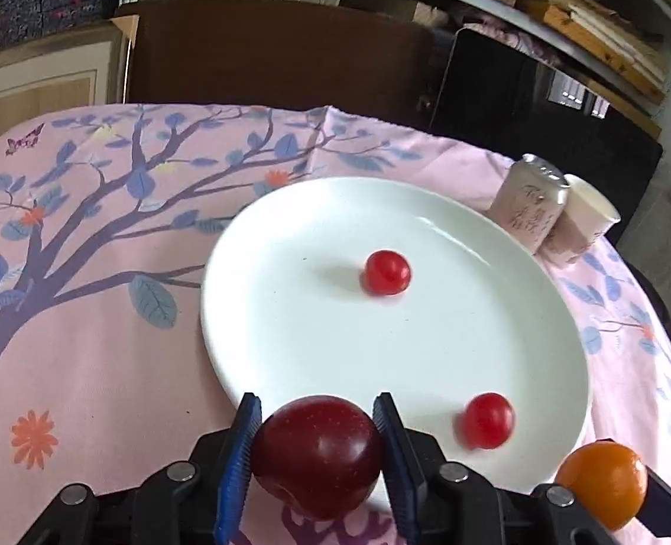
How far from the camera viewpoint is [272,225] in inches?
9.54

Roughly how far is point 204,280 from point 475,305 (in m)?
0.189

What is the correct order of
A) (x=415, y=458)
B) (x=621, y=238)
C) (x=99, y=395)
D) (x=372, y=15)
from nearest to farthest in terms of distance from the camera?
(x=415, y=458) < (x=99, y=395) < (x=372, y=15) < (x=621, y=238)

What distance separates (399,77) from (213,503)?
3.518ft

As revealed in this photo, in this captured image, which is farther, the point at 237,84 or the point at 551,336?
the point at 237,84

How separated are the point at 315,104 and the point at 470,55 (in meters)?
0.456

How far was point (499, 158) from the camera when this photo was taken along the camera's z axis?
51.4 centimetres

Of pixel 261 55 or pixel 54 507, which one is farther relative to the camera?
pixel 261 55

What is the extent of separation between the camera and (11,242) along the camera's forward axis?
0.677ft

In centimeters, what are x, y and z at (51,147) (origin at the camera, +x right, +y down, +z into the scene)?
(-32.1, -15.7, 30.8)

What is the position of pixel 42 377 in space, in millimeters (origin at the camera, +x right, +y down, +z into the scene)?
(-162, 53, 147)

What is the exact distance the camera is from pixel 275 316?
0.208 m

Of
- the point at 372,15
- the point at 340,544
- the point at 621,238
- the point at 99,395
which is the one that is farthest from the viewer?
the point at 621,238

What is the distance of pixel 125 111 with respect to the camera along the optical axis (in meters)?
0.383

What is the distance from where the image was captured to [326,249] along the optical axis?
0.260m

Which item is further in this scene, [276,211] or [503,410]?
[276,211]

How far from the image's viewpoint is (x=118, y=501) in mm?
63

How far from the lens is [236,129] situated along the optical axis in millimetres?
377

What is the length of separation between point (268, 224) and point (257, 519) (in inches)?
7.00

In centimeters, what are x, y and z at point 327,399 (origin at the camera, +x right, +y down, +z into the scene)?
(-0.2, 3.7, 10.1)

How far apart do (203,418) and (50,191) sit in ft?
0.883

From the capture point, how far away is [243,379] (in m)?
0.153

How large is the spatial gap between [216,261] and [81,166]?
9.08 inches
